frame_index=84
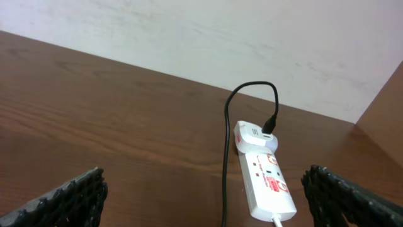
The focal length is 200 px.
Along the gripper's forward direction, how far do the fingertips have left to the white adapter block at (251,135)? 22.9 cm
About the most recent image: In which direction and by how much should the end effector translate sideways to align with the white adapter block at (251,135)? 8.8 cm to the right
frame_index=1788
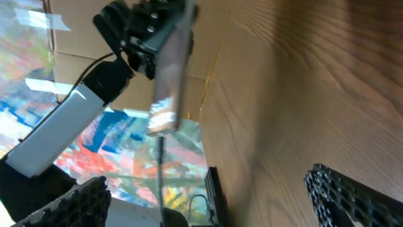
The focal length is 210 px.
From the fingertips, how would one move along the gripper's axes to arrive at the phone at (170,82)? 3.1 cm to the left, then 1.1 cm up, then 13.6 cm forward
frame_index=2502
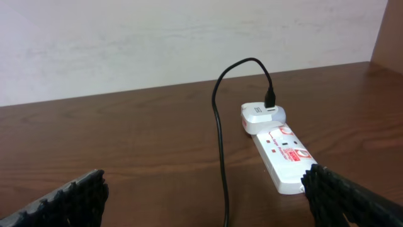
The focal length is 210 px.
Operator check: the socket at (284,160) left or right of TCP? right
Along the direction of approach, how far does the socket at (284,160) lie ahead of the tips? 15.9 cm
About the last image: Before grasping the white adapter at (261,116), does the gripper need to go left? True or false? false
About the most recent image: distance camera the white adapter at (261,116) 32.4 cm
